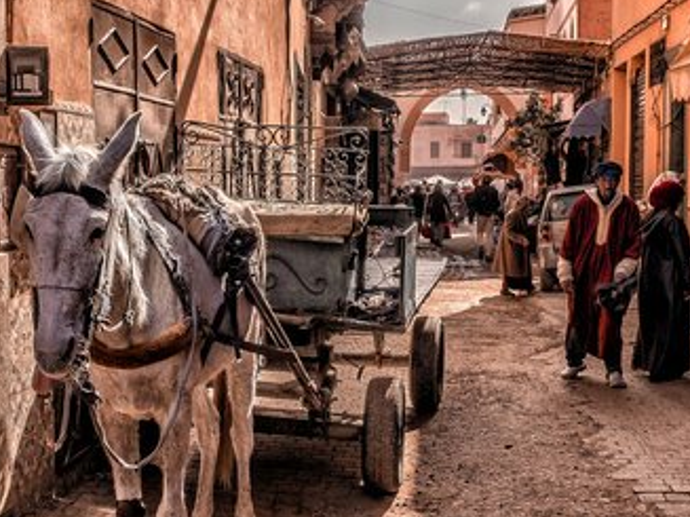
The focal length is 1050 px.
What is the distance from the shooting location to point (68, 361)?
10.8 feet

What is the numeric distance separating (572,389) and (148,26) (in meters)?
4.82

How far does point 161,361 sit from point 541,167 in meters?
25.9

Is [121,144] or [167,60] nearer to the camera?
[121,144]

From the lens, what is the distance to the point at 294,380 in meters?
7.00

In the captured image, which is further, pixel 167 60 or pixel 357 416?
pixel 167 60

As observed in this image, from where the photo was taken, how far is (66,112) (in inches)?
235

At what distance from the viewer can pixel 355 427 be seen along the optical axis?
6.11 m

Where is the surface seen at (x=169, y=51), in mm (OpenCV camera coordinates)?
(-1413, -1666, 8375)

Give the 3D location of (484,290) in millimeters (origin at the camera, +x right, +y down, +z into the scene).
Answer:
(2352, 540, 17994)

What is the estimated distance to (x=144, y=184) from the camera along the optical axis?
4.72 meters

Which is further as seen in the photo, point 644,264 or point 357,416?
point 644,264

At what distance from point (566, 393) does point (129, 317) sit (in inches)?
241

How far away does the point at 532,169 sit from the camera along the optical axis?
32644 millimetres

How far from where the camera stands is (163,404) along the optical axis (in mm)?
4186

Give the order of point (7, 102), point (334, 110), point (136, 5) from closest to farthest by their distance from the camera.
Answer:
1. point (7, 102)
2. point (136, 5)
3. point (334, 110)

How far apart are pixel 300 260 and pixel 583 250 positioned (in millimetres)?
4050

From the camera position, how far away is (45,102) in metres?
5.34

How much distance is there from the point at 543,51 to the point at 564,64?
9.32 ft

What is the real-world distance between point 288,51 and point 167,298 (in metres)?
10.1

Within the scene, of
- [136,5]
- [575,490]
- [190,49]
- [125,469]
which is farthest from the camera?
[190,49]

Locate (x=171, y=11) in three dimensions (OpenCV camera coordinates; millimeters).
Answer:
(-1412, -2011, 8472)

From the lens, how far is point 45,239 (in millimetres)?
3316
